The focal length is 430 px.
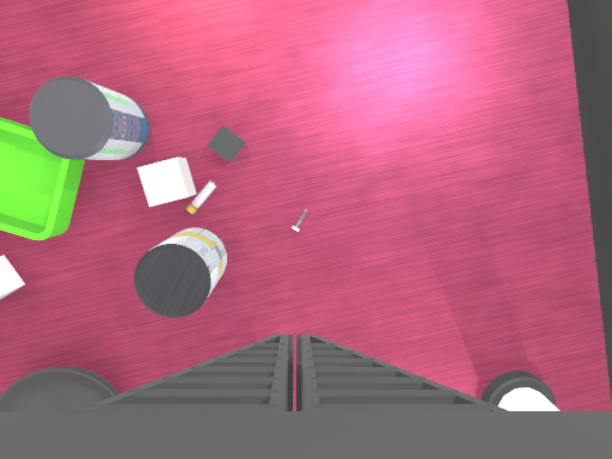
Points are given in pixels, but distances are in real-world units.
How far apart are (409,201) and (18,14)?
1.599ft

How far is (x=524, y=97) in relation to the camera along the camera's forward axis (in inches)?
19.66

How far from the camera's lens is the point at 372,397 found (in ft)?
0.258

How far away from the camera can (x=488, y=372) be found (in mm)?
553

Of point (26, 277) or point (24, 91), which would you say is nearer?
point (24, 91)

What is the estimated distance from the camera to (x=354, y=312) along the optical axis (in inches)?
21.07

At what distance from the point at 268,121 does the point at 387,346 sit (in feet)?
1.032

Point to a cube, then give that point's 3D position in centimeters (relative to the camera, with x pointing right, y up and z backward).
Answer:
(226, 144), at (-8.8, 9.4, -47.1)

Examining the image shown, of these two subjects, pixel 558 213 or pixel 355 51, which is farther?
pixel 558 213

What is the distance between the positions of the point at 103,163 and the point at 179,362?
260 millimetres

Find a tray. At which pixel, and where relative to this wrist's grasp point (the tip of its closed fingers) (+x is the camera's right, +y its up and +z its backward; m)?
[35,184], offset (-0.311, 0.092, -0.366)

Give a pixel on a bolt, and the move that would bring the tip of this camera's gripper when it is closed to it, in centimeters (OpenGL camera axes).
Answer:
[299, 221], offset (-0.4, 5.0, -37.9)

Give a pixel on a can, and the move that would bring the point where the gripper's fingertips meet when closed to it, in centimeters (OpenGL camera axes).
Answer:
[181, 273], offset (-11.6, -0.1, -27.8)

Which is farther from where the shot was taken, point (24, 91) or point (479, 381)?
point (479, 381)

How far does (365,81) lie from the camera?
492mm

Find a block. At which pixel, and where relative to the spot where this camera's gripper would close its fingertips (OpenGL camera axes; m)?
(166, 181), offset (-0.146, 0.092, -0.329)

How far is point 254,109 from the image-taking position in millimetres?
493

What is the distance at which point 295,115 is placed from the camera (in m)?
0.496

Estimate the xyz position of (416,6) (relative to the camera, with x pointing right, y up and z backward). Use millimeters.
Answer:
(124, 251, -481)

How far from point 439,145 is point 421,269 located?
15.2cm

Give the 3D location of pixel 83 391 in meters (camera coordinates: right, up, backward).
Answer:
(-0.280, -0.204, -0.538)

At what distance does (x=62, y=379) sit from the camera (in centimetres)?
53.0

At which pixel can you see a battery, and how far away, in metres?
(201, 197), 0.497 metres
